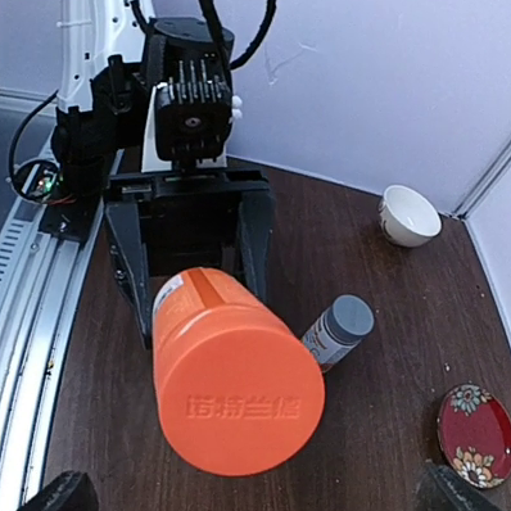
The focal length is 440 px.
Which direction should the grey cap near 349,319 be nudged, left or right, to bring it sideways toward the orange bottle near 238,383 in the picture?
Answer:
Left
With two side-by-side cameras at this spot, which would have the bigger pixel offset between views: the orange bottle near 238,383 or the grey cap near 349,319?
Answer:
The orange bottle
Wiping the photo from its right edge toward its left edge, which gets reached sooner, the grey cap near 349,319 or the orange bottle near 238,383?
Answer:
The grey cap
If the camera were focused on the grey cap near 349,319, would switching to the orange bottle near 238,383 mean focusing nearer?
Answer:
Yes
